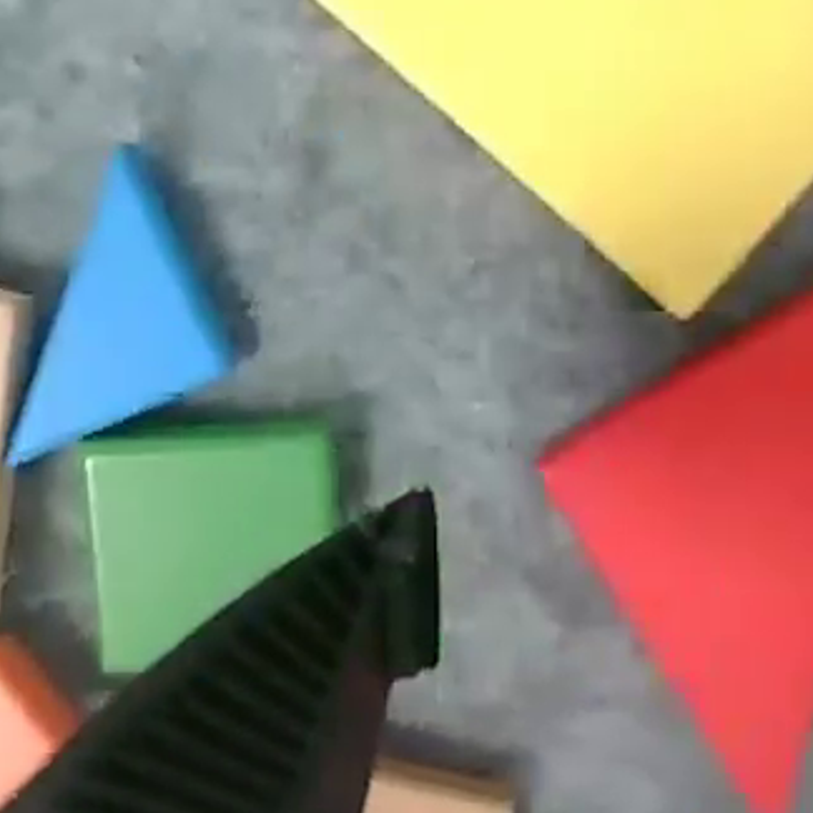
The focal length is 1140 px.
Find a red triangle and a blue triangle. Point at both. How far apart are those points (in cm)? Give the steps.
Red triangle: at (723, 495), depth ≈ 16.3 cm
Blue triangle: at (139, 337), depth ≈ 15.6 cm
Difference in the image plane ≈ 8.5 cm
Depth difference = 16.3 - 15.6 = 0.7 cm
Distance = √(difference in the image plane² + depth difference²) = √(8.5² + 0.7²) = 8.5 cm
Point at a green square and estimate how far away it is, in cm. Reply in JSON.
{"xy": [199, 513], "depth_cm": 16.1}
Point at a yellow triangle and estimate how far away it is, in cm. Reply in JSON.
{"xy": [668, 94], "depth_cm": 15.1}
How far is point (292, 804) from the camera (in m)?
0.084
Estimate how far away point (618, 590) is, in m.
0.165
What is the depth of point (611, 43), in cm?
15.0
